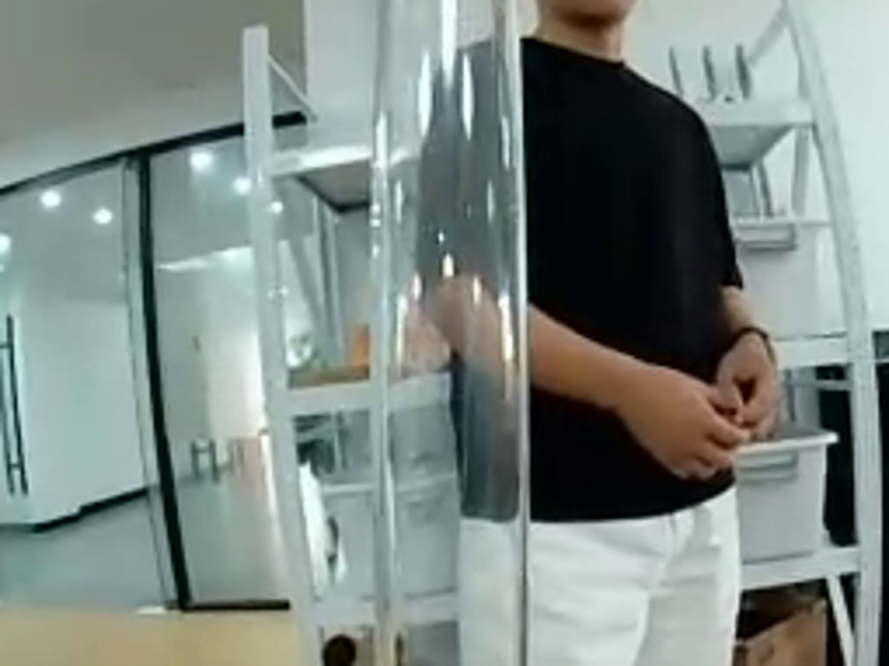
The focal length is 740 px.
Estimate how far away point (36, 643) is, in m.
2.751
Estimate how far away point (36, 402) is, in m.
3.613
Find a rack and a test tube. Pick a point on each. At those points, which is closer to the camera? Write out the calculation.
Rack: at (779, 235), depth ≈ 125.7 cm
Test tube: at (444, 116), depth ≈ 9.5 cm
Compare the depths: 9.5 < 125.7
Closer: test tube
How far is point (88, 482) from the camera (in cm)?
358.6
